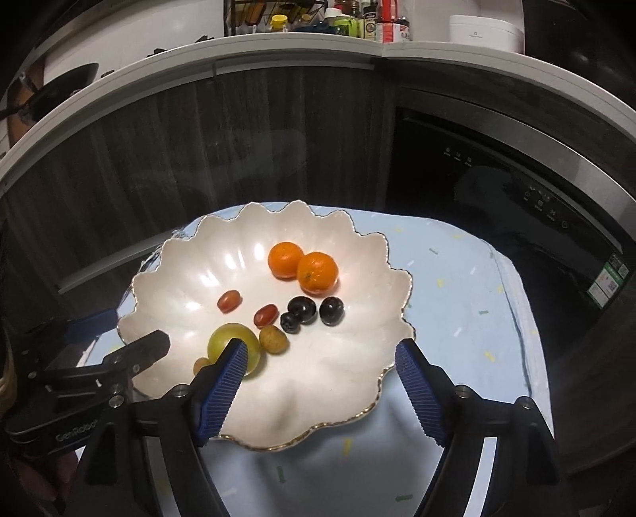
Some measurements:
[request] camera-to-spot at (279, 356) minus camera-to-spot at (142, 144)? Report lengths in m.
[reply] -0.105 meters
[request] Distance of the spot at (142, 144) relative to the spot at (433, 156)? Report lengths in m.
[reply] 0.604 meters
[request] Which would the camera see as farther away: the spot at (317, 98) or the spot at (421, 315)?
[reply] The spot at (317, 98)
